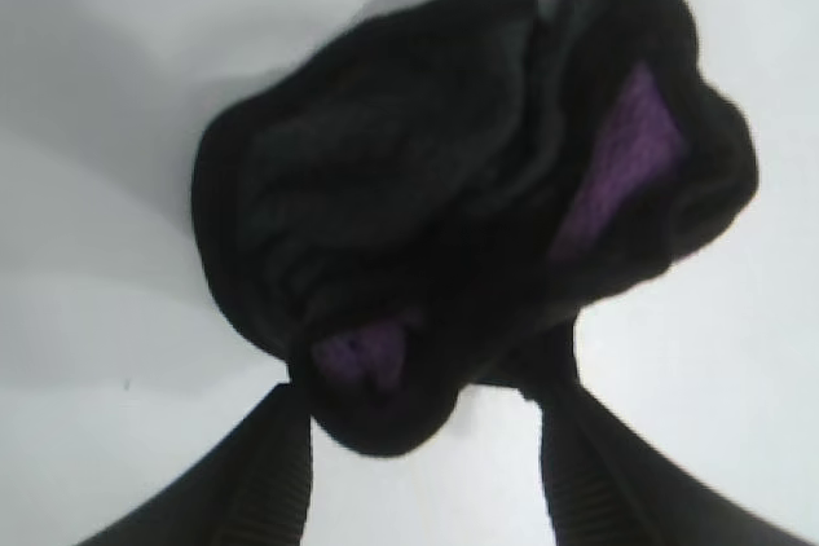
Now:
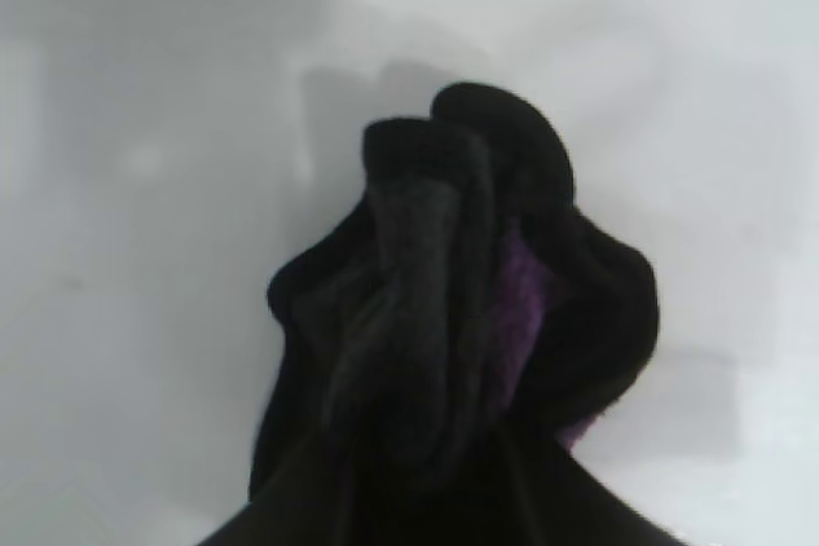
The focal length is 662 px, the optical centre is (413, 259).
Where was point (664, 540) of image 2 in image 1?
on the gripper
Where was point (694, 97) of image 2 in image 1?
out of view
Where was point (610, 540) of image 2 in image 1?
on the gripper
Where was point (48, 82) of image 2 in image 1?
out of view
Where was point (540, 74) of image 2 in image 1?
out of view
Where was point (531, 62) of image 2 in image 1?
out of view
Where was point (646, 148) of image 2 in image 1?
out of view
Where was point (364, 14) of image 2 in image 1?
out of view
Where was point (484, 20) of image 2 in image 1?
out of view
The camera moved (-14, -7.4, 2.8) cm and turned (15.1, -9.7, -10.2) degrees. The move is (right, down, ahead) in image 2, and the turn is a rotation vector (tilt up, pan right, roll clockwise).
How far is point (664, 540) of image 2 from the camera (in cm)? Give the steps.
Same point in image 1: it moves with the camera, so can't triangulate
Depth ≈ 7.0 cm
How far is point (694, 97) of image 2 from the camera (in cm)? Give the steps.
Same point in image 1: out of view, so can't triangulate
Depth ≈ 13.3 cm
